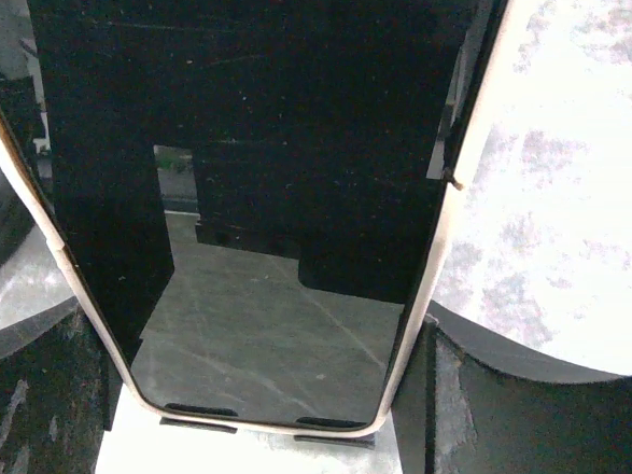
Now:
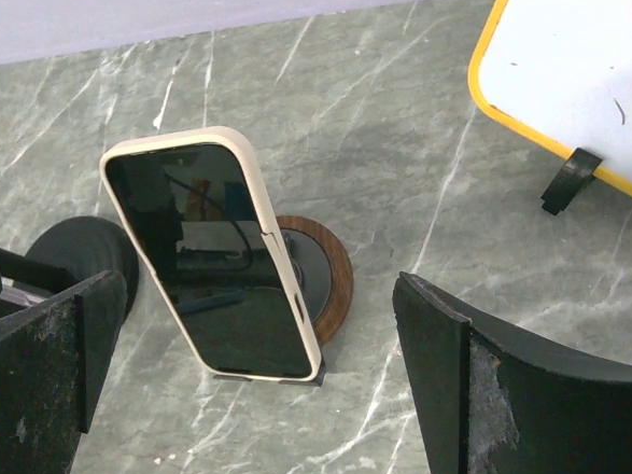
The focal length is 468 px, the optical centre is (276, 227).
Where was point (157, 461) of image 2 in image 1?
out of view
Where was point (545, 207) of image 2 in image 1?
out of view
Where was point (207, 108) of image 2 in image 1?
out of view
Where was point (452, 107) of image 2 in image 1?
out of view
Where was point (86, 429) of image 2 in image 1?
on the gripper
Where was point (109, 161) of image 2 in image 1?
out of view
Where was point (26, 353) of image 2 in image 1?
on the gripper
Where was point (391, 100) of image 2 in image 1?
out of view
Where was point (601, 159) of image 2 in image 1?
out of view
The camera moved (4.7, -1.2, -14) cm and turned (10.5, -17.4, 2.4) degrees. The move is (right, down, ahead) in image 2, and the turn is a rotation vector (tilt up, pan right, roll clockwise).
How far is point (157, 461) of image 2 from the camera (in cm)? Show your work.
Same point in image 1: out of view, so can't triangulate
Depth ≈ 29.2 cm
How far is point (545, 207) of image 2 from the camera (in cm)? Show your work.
Same point in image 1: out of view, so can't triangulate
Depth ≈ 25.9 cm
